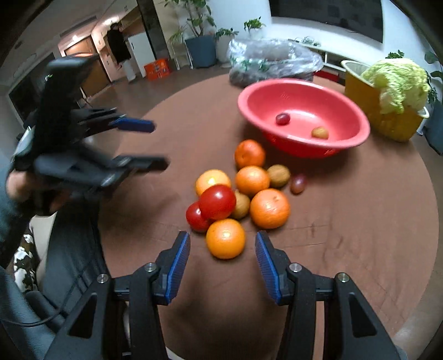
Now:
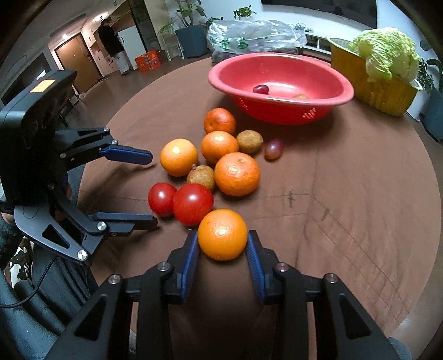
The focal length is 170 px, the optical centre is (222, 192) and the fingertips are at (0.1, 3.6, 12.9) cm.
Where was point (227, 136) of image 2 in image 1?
[261, 172]
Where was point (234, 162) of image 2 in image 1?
[270, 200]
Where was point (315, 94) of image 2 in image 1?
[334, 127]
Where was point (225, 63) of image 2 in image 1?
[251, 89]
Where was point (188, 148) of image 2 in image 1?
[224, 180]
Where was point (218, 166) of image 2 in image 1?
[255, 202]
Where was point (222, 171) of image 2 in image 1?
[259, 207]
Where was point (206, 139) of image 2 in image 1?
[241, 174]
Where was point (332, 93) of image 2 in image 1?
[349, 130]
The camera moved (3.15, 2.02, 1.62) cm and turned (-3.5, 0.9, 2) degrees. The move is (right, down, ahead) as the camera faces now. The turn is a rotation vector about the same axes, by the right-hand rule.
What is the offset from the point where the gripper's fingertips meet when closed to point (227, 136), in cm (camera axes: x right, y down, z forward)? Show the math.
Same point in image 1: (261, 172)
Lens distortion: small
With the camera's turn undone = (261, 172) rotated by (3.5, -0.9, -2) degrees = (258, 160)
Disparity in x = 258 − 227 = 31 px
Pixels from centre = 258 − 222 = 36 px
Depth = (focal length × move right − pixels from centre × move ahead) ÷ disparity = (170 × 3.15 − 36 × 1.62) ÷ 31 = (535.5 − 58.32) ÷ 31 = 477.18 ÷ 31 = 15.4 cm
Right of the camera = (x − centre x) × depth ÷ focal length = (227 − 222) × 15.4 ÷ 170 = 0.5 cm
Down from the camera = (y − centre y) × depth ÷ focal length = (136 − 192) × 15.4 ÷ 170 = -5.1 cm
From the fingertips = (right, down, depth) − fingertips = (0.5, -5.1, 15.4) − (0.1, 3.6, 12.9) = (0.4, -8.7, 2.5) cm
Between the fingers? no
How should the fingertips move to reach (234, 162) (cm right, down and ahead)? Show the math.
Same point in image 1: (270, 200)
Lens distortion: small
With the camera's turn undone = (270, 200) rotated by (3.5, -0.9, -2) degrees = (267, 188)
Disparity in x = 267 − 234 = 33 px
Pixels from centre = 267 − 222 = 45 px
Depth = (focal length × move right − pixels from centre × move ahead) ÷ disparity = (170 × 3.15 − 45 × 1.62) ÷ 33 = (535.5 − 72.9) ÷ 33 = 462.6 ÷ 33 = 14.0 cm
Right of the camera = (x − centre x) × depth ÷ focal length = (234 − 222) × 14.0 ÷ 170 = 1.0 cm
Down from the camera = (y − centre y) × depth ÷ focal length = (162 − 192) × 14.0 ÷ 170 = -2.5 cm
From the fingertips = (right, down, depth) − fingertips = (1.0, -2.5, 14.0) − (0.1, 3.6, 12.9) = (0.9, -6.1, 1.1) cm
Between the fingers? no
